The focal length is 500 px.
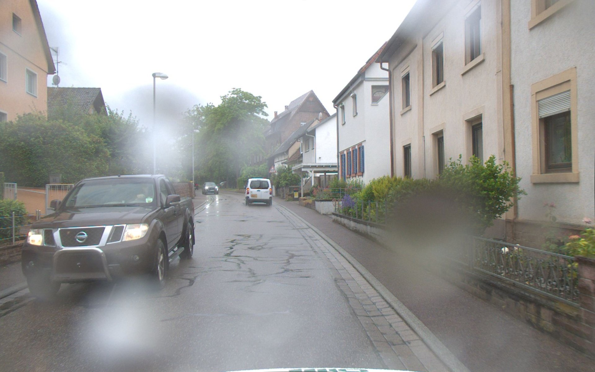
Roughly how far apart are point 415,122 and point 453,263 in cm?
1039

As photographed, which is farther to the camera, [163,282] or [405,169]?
[405,169]

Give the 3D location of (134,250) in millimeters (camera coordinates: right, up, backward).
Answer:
(-2272, -873, -6787)

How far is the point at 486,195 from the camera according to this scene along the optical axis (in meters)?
8.32

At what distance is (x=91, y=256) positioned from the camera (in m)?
6.78

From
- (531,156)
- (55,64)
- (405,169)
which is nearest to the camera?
(531,156)

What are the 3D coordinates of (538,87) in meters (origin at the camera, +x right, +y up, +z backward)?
(4.19, 1.62, -8.88)

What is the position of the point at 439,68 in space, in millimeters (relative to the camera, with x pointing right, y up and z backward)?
(4139, 3273, -15052)

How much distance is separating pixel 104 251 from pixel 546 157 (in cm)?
738

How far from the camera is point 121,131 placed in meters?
26.0

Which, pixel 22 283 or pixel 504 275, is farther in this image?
pixel 504 275

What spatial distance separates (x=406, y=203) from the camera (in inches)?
462

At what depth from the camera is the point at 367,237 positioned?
13.5m

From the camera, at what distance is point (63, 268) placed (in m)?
6.28

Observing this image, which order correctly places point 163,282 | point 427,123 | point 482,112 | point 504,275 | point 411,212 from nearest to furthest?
1. point 504,275
2. point 163,282
3. point 411,212
4. point 482,112
5. point 427,123

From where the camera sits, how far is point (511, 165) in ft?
32.5

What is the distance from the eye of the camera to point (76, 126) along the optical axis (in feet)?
68.3

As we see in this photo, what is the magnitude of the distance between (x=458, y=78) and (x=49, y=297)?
10612 millimetres

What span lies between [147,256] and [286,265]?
3430 mm

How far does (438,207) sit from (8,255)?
21.9 ft

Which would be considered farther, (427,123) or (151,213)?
(427,123)

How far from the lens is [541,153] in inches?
349

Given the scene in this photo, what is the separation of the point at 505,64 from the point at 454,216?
12.4 feet
